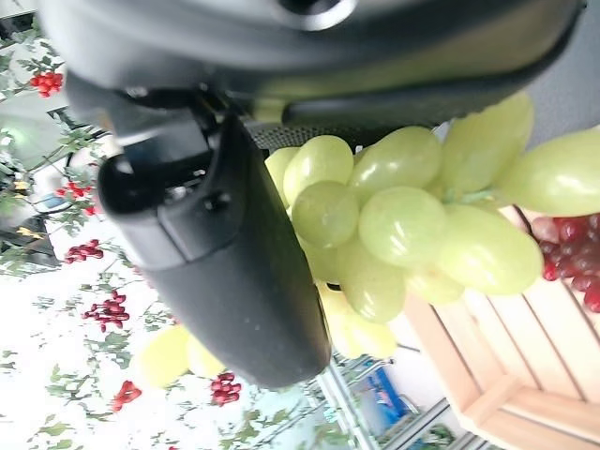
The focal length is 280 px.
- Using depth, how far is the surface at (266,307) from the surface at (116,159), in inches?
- Straight line: 2.0 inches.
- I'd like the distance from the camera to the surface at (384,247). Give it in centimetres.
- Somewhere near 8.7 centimetres.
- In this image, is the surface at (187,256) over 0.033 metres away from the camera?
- Yes
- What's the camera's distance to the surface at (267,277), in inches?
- It's roughly 2.8 inches from the lens.
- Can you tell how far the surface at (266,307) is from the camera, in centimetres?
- Estimated at 7.5 centimetres.
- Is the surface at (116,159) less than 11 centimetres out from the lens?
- Yes
